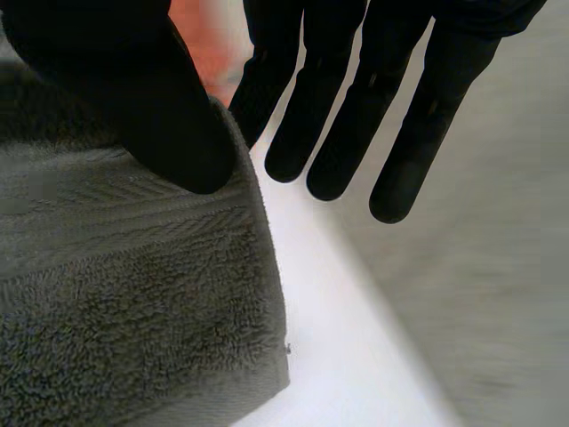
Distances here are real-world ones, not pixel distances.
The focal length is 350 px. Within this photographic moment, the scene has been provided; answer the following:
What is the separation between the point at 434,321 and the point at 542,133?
11.41 inches

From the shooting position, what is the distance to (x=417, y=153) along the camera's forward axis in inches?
4.69

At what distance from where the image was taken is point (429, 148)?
11.9 cm

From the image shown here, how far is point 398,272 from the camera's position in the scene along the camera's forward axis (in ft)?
1.772

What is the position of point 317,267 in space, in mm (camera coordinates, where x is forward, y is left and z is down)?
(541, -56, 87)

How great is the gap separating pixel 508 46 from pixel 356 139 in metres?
0.510

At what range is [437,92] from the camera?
11.6 cm

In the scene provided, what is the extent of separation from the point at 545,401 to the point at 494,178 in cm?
27.9

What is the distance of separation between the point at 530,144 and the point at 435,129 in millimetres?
445

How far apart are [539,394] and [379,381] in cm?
18.3

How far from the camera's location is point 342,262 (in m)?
0.570

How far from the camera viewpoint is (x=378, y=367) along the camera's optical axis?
472 mm

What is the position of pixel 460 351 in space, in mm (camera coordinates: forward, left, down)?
(469, -242, 191)

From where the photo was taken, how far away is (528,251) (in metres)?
0.443

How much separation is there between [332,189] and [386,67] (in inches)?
1.89

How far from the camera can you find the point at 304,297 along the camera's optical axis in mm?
492

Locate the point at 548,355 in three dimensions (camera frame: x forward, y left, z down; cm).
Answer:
(41.2, -31.8, 17.2)

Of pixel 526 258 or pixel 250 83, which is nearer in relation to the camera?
pixel 250 83

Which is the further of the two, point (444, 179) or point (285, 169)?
point (444, 179)

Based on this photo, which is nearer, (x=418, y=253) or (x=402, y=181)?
(x=402, y=181)

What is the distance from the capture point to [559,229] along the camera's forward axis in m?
0.427
